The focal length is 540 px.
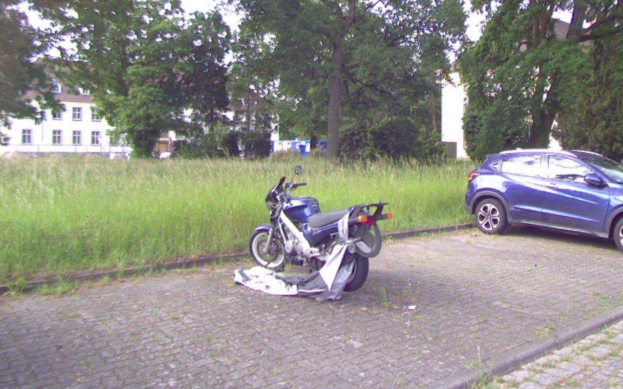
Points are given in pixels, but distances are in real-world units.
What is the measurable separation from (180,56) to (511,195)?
165 feet

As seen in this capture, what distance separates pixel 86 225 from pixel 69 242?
1.13 ft

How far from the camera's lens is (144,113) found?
4784cm

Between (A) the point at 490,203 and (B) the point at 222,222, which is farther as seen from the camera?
(A) the point at 490,203

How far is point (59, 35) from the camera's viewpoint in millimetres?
25847

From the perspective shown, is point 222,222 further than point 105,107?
No

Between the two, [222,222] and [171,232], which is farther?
[222,222]

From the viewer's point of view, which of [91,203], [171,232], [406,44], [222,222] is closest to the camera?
[91,203]

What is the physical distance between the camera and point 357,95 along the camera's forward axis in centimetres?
3268

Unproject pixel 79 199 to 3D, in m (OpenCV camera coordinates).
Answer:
(-3.21, 0.04, 7.70)

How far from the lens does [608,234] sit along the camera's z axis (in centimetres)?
836

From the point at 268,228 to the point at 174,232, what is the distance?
1.57 meters

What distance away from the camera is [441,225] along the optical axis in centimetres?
1029

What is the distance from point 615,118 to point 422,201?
40.5 meters

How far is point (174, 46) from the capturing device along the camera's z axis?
159 ft

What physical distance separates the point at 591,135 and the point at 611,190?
40748 millimetres

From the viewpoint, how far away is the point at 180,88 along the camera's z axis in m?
54.3

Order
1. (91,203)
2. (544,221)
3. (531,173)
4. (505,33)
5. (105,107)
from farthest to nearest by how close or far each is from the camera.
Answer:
1. (105,107)
2. (505,33)
3. (531,173)
4. (544,221)
5. (91,203)

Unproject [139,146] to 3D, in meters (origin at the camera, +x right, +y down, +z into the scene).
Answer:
(-16.27, -4.47, 51.86)

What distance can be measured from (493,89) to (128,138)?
114ft

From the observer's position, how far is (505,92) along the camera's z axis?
2985 cm

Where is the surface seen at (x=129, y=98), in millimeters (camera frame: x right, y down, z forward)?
(-15893, -8135, 47443)

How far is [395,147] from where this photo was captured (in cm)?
3418
